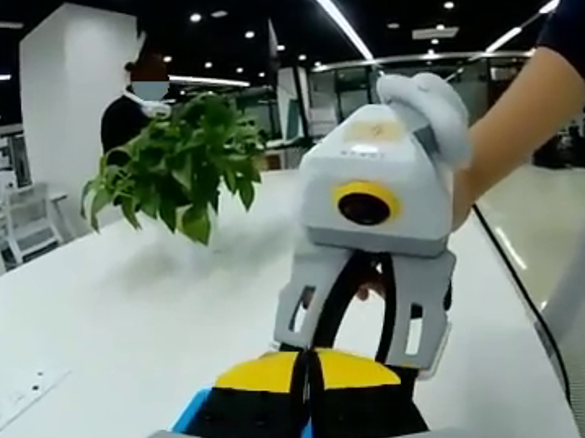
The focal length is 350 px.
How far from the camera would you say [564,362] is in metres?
0.270

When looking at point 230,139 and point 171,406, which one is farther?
point 230,139

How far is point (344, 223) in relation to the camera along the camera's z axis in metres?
0.159

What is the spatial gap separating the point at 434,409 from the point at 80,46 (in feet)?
12.010

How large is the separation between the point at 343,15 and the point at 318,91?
4.690 feet

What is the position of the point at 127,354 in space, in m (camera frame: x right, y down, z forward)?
(-0.223, 0.186, 0.403)

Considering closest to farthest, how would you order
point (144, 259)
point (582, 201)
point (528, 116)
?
point (528, 116)
point (144, 259)
point (582, 201)

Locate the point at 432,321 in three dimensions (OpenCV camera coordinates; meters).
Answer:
(0.067, 0.050, 0.151)

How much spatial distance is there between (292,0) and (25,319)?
180.81 inches

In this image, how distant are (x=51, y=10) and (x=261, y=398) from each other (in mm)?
4229

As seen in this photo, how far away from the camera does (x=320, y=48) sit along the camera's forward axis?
5144 mm

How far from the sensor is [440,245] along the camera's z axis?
0.512 feet

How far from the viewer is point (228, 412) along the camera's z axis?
0.071 meters

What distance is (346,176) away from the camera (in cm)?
13.7

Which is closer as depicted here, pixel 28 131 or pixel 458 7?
pixel 28 131

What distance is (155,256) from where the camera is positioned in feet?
2.525

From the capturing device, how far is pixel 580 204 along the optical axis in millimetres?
2532

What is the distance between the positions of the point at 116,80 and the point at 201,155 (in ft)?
10.721

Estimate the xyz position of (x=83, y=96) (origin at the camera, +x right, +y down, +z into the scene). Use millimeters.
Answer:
(-1996, -1120, 2684)

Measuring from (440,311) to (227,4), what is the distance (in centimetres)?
455.7

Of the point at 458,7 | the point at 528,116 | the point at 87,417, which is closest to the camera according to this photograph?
the point at 528,116

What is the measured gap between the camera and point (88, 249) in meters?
0.881
